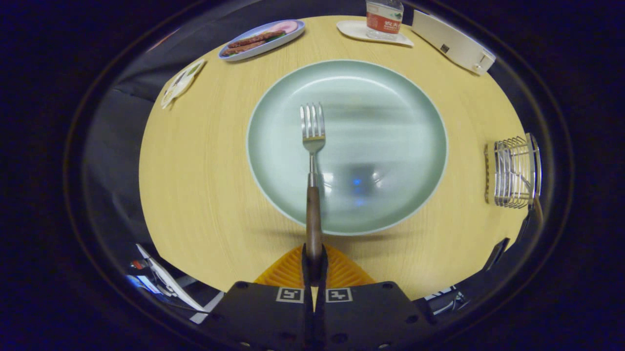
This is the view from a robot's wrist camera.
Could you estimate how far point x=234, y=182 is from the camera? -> Approx. 177 mm.
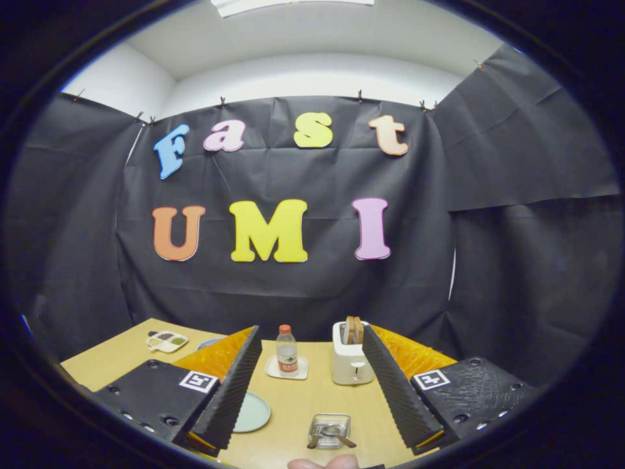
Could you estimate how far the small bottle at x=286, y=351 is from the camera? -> Approx. 468 mm.
